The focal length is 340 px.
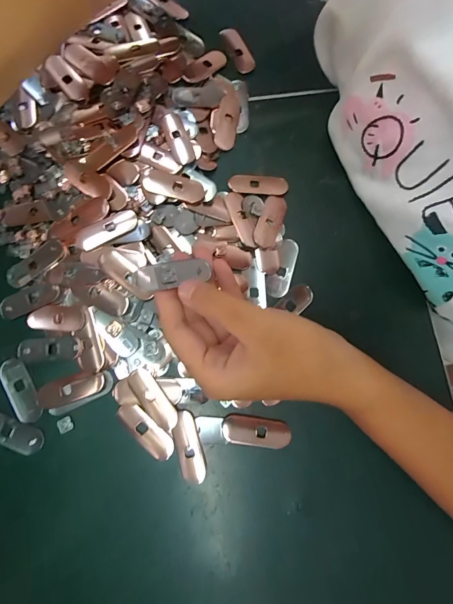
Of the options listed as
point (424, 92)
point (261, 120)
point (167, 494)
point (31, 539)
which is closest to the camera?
point (424, 92)

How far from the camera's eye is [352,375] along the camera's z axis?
0.195 meters

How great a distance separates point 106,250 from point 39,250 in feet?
0.184

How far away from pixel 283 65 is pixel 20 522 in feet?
1.798

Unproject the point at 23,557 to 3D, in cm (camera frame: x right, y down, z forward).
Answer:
(-18.8, 23.6, 32.1)

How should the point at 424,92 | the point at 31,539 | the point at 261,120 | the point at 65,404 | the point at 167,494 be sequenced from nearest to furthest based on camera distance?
the point at 424,92
the point at 65,404
the point at 261,120
the point at 31,539
the point at 167,494

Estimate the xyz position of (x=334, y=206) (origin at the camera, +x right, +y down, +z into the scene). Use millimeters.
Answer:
(97, -86, 303)

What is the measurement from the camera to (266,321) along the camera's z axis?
0.189m

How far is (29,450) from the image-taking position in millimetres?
249

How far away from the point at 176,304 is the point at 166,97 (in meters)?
0.197

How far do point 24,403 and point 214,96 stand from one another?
29.7 cm

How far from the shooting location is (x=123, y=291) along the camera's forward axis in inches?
10.24

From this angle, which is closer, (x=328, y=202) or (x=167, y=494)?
(x=328, y=202)

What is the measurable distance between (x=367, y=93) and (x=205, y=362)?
21.3 centimetres

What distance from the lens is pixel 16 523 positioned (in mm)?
337

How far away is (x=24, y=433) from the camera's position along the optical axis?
0.253 meters

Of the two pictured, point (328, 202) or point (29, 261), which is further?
point (328, 202)

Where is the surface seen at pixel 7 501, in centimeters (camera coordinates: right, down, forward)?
(-22.2, 20.1, 34.6)

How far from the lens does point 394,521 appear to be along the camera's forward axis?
0.401m

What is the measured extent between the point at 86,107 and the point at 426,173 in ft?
0.902

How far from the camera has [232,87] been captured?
0.966ft

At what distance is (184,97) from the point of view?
28.3 cm
